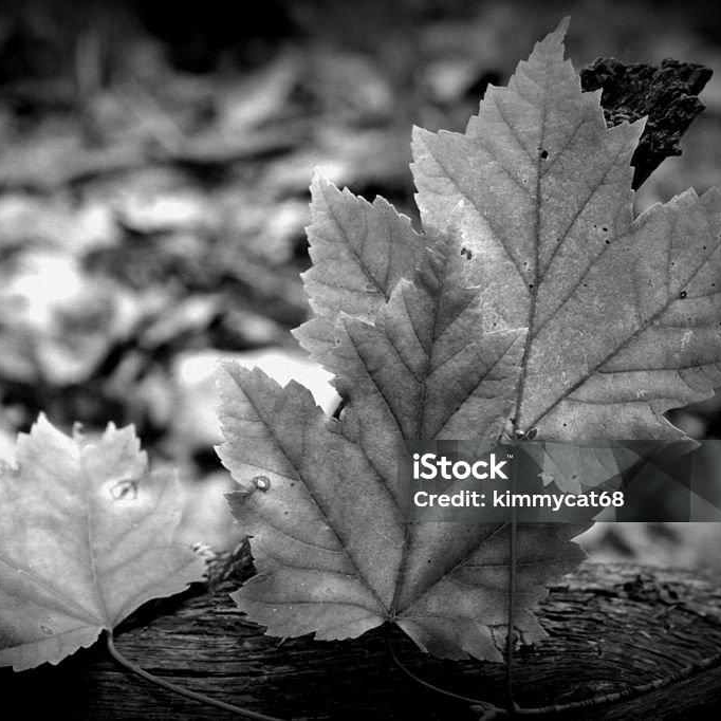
<question>how far away is the spot at pixel (x=496, y=375) from the camera in this shot
A: 30.8 centimetres B: 17.4 centimetres</question>
<answer>B</answer>
<question>how far is the leaf stem near (x=511, y=613) from the dark bark fragment near (x=650, y=102) in real life
A: 20.7 centimetres B: 11.0 centimetres C: 5.8 centimetres D: 39.1 centimetres</question>
<answer>B</answer>
<question>Estimate the distance between the camera and the spot at pixel (x=473, y=542).
A: 38.3 centimetres B: 17.9 centimetres C: 12.2 centimetres D: 26.2 centimetres</question>
<answer>B</answer>
<question>quick q: the leaf stem near (x=511, y=613) under 30 centimetres from the cam?
A: No B: Yes</question>
<answer>B</answer>
<question>Estimate how far from the lens the dark bark fragment is.
A: 36.3 centimetres B: 19.3 centimetres</question>
<answer>B</answer>
<question>Tell me how far into the scene the spot at pixel (x=702, y=496) sits, measured from the camera.
A: 55.7 centimetres B: 12.5 centimetres C: 33.8 centimetres D: 20.5 centimetres</question>
<answer>D</answer>
